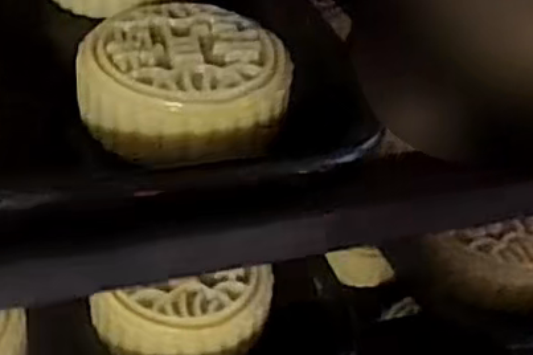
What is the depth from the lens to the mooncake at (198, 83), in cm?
26.8
